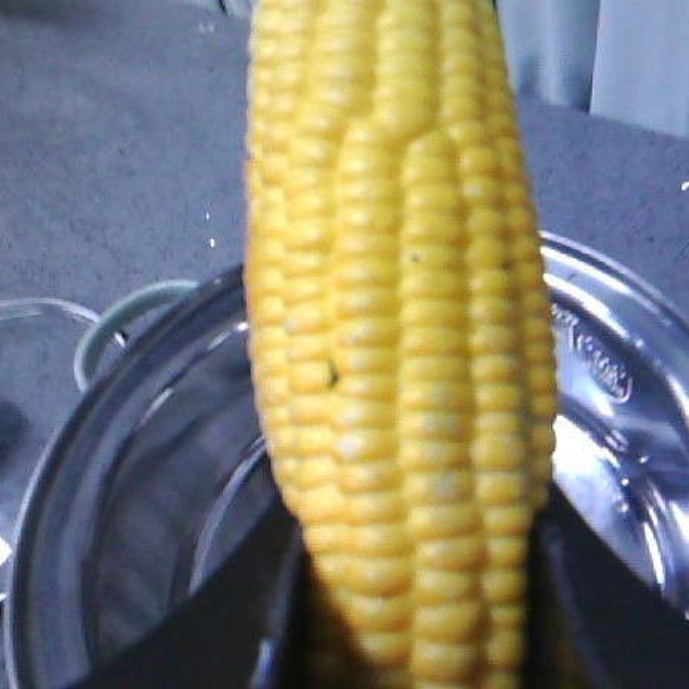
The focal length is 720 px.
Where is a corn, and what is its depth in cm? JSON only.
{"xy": [403, 346], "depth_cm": 8.5}
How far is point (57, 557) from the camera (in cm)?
23.8
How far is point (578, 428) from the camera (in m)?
0.28
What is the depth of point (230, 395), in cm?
30.7
